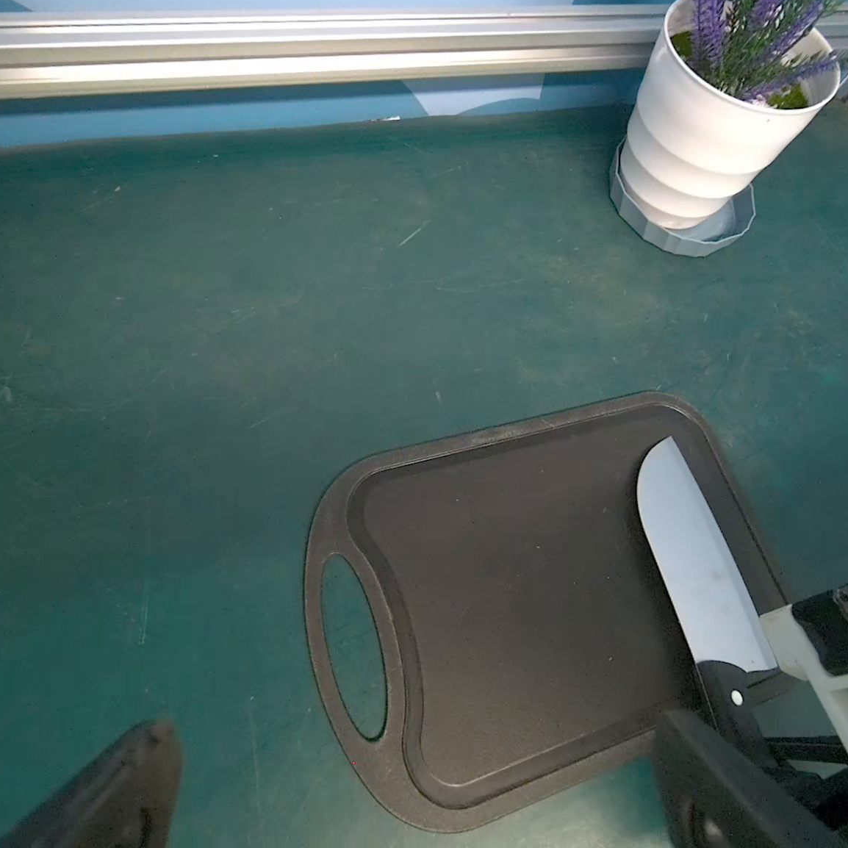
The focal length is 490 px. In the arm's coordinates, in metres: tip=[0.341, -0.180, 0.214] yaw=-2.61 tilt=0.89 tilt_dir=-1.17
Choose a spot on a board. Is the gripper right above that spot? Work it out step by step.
Board: at (516, 616)
Where the gripper would land: (362, 679)
Gap right in the image ≈ 0.090 m
Gap up in the image ≈ 0.031 m
Image right, in the arm's axes = (cos(yaw), sin(yaw)) = (cos(-2.61), sin(-2.61)) = (-0.862, -0.507)
Image up, in the arm's axes = (-sin(yaw), cos(yaw)) = (0.507, -0.862)
Move = gap right * image right + gap up * image up = 0.090 * (-0.862, -0.507) + 0.031 * (0.507, -0.862) = (-0.062, -0.072) m
Target = tip + move = (0.341, -0.180) + (-0.062, -0.072) = (0.279, -0.252) m
Distance to move = sqrt((-0.062)^2 + (-0.072)^2) = 0.095 m
Lined up (within 0.02 m)? 0.095 >= 0.02, so no
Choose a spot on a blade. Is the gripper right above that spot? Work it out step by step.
Blade: at (692, 561)
Where the gripper would land: (362, 679)
Gap right in the image ≈ 0.210 m
Gap up in the image ≈ 0.062 m
Image right, in the arm's axes = (cos(yaw), sin(yaw)) = (cos(-2.61), sin(-2.61)) = (-0.862, -0.507)
Image up, in the arm's axes = (-sin(yaw), cos(yaw)) = (0.507, -0.862)
Move = gap right * image right + gap up * image up = 0.210 * (-0.862, -0.507) + 0.062 * (0.507, -0.862) = (-0.150, -0.160) m
Target = tip + move = (0.341, -0.180) + (-0.150, -0.160) = (0.191, -0.340) m
Distance to move = sqrt((-0.150)^2 + (-0.160)^2) = 0.219 m
Lined up (within 0.02 m)? 0.219 >= 0.02, so no
